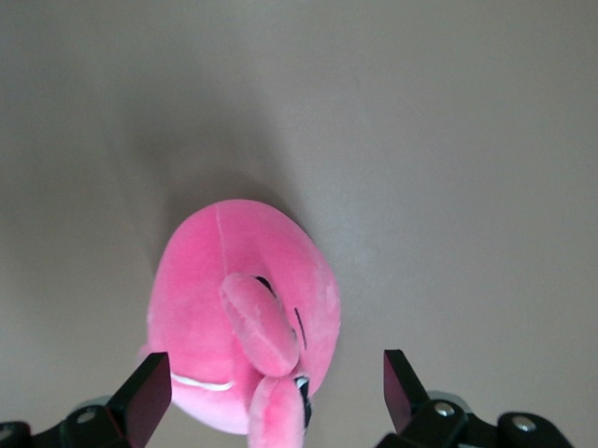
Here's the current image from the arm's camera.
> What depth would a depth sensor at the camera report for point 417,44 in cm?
34.1 cm
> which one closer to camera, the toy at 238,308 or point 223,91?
the toy at 238,308
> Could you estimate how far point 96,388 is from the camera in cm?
36.7 cm
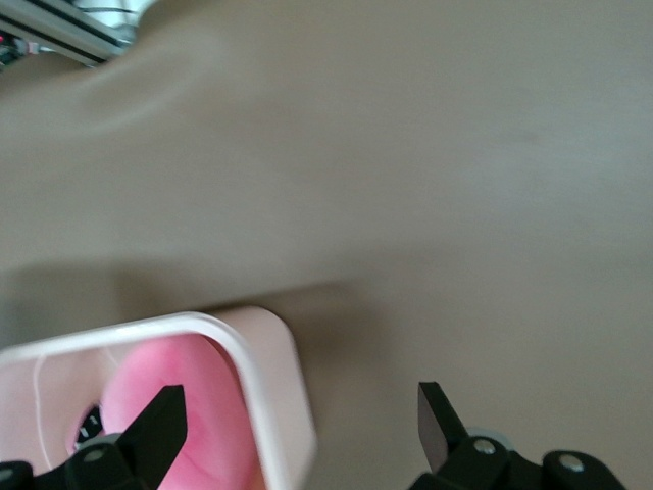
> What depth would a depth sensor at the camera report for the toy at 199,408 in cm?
35.0 cm
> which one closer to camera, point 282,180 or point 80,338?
point 80,338
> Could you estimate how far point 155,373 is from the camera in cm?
36.2 cm
